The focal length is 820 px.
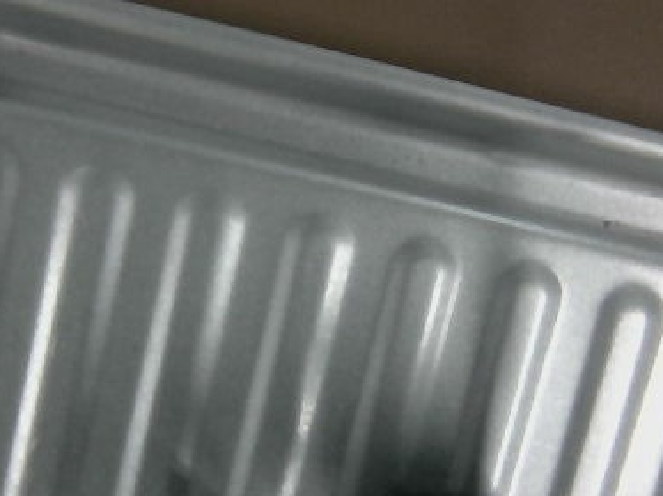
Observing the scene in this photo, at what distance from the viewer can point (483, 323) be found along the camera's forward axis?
156 millimetres

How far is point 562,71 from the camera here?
15.5 centimetres

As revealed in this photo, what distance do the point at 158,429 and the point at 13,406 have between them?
2.7 centimetres

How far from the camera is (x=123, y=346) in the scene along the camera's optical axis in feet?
0.493

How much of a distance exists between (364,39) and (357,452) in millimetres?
77

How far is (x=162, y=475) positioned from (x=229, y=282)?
3.9 cm

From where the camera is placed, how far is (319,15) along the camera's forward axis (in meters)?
0.151

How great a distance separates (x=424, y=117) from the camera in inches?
5.84

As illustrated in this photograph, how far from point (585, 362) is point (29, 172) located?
0.109 metres

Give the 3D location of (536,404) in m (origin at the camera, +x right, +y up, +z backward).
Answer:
(0.039, -0.030, -0.158)

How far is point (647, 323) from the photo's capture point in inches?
6.24

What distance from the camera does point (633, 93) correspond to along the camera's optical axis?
157 millimetres

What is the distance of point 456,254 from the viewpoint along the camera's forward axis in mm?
155

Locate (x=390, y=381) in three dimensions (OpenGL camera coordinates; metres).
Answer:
(0.011, -0.025, -0.155)

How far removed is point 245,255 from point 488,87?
0.179ft

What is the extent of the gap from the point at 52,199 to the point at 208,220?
28 mm

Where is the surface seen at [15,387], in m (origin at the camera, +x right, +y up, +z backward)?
(-0.058, -0.026, -0.149)

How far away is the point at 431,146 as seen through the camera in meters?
0.152
